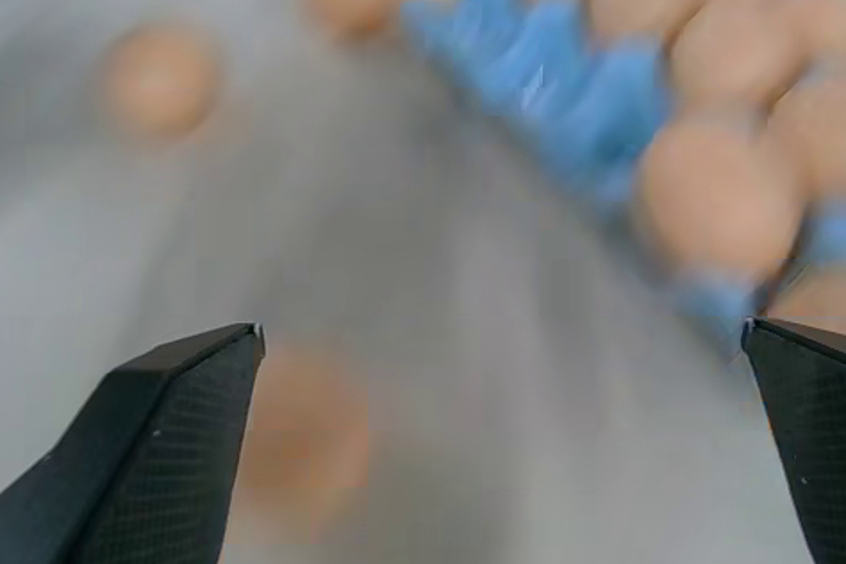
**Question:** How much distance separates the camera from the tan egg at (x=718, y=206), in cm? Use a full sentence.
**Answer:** The tan egg at (x=718, y=206) is at a depth of 18.7 cm.

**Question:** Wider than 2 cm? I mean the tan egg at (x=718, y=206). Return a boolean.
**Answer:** true

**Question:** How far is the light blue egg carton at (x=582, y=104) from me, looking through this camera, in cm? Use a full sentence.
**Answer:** In camera coordinates, the light blue egg carton at (x=582, y=104) has a depth of 24.6 cm.

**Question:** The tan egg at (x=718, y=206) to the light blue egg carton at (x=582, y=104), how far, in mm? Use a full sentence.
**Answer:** Measured point to point, the tan egg at (x=718, y=206) and the light blue egg carton at (x=582, y=104) are 77 mm apart.

